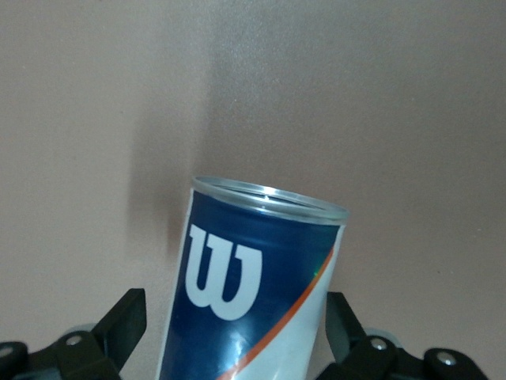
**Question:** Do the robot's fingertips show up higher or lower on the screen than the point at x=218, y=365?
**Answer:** higher

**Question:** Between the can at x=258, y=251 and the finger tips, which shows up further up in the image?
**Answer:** the can at x=258, y=251

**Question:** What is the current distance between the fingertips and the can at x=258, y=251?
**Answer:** 6.6 cm

